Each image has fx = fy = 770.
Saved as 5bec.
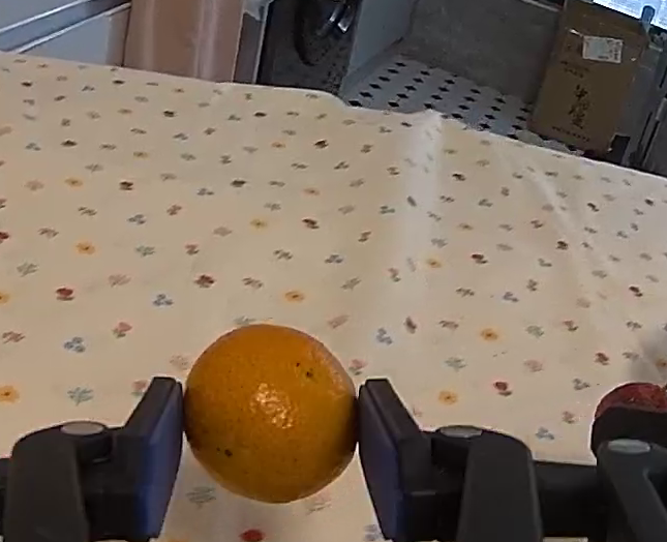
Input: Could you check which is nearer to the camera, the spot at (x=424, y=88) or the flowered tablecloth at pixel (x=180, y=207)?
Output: flowered tablecloth at pixel (x=180, y=207)
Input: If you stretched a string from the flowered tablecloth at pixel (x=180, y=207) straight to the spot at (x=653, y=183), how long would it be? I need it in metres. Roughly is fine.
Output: 0.33
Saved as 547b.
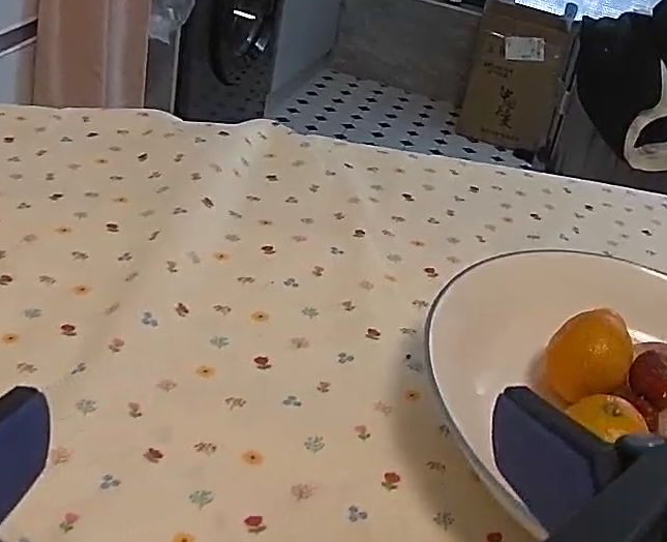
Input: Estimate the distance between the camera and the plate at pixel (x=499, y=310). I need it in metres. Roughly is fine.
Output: 0.35
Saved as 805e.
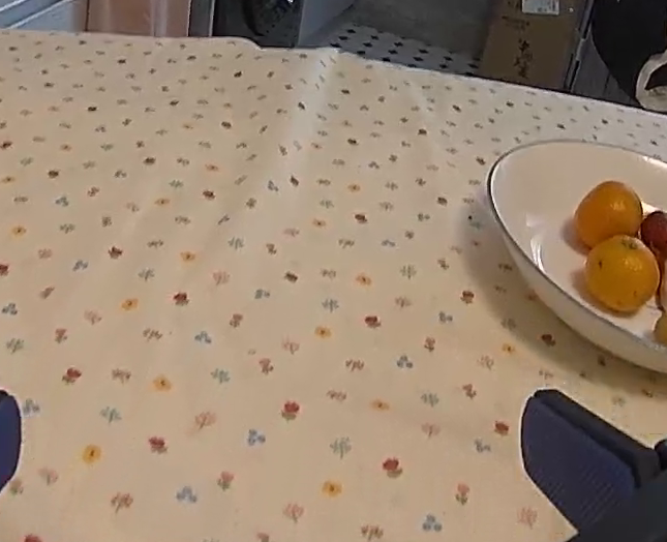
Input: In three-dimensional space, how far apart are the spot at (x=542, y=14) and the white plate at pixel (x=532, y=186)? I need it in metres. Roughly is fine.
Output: 2.23
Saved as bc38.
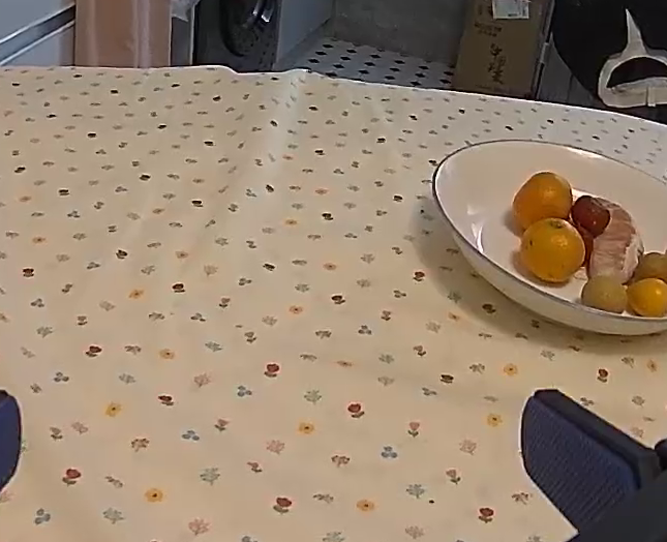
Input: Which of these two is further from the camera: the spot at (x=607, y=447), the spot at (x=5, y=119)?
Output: spot at (x=5, y=119)
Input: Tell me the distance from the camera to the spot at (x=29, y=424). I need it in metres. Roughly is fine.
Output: 0.32
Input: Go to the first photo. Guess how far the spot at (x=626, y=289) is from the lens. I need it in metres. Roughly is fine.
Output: 0.38
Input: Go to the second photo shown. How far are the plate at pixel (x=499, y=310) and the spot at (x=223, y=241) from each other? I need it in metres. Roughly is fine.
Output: 0.15
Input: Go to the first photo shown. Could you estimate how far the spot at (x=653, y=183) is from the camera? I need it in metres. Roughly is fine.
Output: 0.50
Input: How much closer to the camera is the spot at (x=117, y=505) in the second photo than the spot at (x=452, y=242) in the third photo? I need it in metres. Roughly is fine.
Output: 0.17
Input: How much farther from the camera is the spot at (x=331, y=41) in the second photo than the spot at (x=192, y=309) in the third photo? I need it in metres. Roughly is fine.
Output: 2.45
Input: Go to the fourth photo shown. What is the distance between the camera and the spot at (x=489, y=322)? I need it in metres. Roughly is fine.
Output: 0.43
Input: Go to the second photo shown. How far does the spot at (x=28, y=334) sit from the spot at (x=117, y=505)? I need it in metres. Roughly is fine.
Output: 0.10
